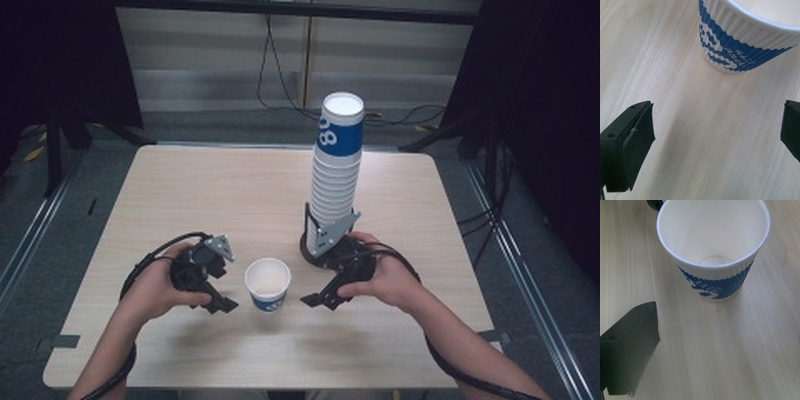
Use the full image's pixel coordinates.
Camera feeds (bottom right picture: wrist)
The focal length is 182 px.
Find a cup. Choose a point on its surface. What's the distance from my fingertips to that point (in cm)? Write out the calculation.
Where the fingertips would meet: at (727, 310), depth: about 11.2 cm
Cup: at (714, 246), depth: about 20.3 cm
Forward = object depth - fingertip depth = 20.3 - 11.2 = 9.1 cm
Right of the fingertips: about -0.7 cm
Down from the fingertips: about -6.6 cm
Distance = sqrt(forward^2 + right^2 + down^2) = sqrt(9.1^2 + (-0.7)^2 + (-6.6)^2) = 11.3 cm
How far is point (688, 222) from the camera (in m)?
0.160
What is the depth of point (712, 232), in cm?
18.2
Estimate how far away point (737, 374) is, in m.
0.172
